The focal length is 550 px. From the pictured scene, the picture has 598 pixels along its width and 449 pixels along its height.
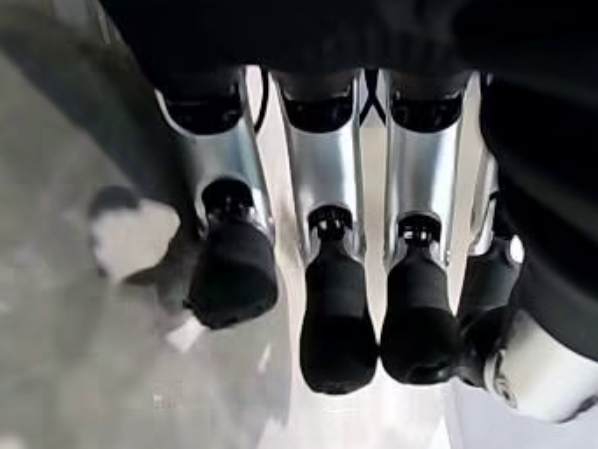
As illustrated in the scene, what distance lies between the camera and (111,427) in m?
0.078

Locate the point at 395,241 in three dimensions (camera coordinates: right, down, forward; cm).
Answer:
(2.4, 0.4, 13.6)

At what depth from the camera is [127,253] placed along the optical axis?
0.293 ft

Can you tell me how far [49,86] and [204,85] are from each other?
0.093 ft

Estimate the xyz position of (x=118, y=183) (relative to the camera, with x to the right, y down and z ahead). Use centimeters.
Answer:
(-2.6, -0.6, 9.0)

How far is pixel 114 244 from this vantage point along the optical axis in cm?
8.7

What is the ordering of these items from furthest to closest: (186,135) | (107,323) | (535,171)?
(186,135) > (107,323) > (535,171)

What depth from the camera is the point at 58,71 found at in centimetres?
8.2

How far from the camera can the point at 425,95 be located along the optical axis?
0.112 metres

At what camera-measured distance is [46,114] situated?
7.8 centimetres

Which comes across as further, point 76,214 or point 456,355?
point 456,355

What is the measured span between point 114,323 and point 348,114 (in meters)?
0.069

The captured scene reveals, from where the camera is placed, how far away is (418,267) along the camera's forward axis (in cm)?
12.7

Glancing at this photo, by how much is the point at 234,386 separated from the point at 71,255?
1.78 inches

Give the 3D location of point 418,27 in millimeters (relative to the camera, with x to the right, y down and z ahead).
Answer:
(14, -23, 66)

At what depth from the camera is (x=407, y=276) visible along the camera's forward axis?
12.6 centimetres

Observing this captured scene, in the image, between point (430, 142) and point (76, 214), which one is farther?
point (430, 142)

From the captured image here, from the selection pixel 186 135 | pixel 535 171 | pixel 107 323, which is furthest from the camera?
pixel 186 135

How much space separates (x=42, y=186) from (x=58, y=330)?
18mm

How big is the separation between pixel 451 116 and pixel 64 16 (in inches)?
2.75

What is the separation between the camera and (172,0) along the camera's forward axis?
0.238ft

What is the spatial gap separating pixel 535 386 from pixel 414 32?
0.064 metres

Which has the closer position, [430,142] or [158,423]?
[158,423]
